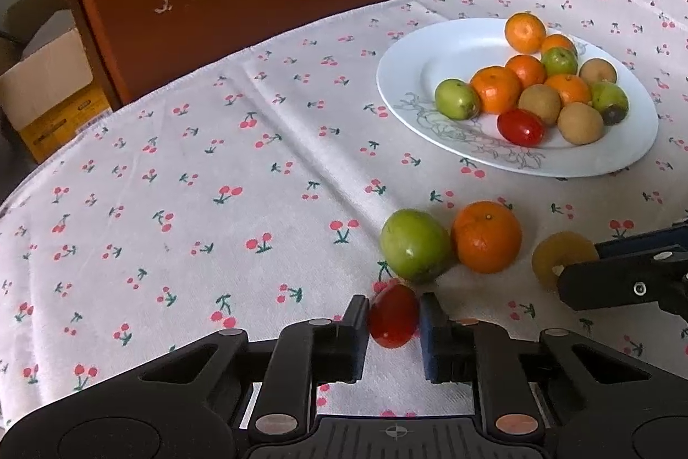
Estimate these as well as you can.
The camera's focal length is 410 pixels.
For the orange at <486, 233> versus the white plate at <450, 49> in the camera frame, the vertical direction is down.
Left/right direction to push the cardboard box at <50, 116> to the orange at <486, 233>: right.
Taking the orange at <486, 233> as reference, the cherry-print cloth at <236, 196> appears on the left side in the photo.
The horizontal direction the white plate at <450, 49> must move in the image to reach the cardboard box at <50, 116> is left.
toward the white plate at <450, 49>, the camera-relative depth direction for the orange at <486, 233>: farther
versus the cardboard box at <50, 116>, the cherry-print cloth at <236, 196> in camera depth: closer
